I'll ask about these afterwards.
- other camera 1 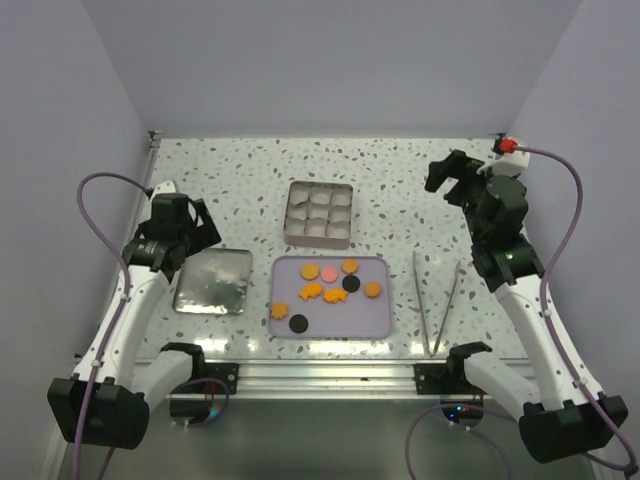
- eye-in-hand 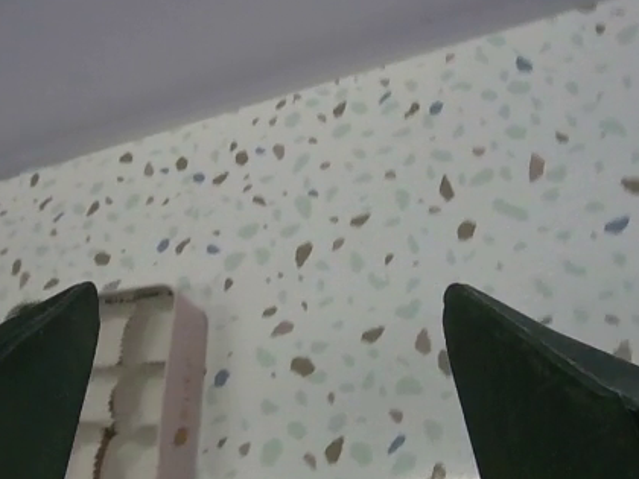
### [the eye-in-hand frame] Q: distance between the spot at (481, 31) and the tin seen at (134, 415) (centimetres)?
About 48.1 centimetres

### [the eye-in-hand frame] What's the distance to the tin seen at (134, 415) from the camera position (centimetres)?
About 47.2 centimetres

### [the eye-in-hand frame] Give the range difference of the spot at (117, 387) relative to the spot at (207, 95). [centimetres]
About -16.9 centimetres

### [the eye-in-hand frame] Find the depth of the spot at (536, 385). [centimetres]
About 10.3 centimetres

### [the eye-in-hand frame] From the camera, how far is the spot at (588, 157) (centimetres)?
About 50.2 centimetres

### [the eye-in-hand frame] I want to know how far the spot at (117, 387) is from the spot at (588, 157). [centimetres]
About 42.9 centimetres

